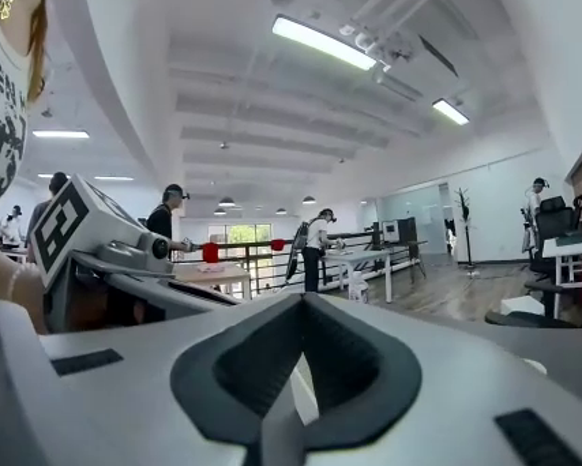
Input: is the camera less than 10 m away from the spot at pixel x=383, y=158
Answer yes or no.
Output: Yes.
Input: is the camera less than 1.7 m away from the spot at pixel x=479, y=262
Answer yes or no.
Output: No.
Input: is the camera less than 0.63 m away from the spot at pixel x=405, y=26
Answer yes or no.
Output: No.
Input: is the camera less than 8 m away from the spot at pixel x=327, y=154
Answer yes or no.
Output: Yes.
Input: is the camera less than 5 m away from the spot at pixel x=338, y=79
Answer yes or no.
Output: Yes.
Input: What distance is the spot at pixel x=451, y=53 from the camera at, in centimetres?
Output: 160.3 cm.
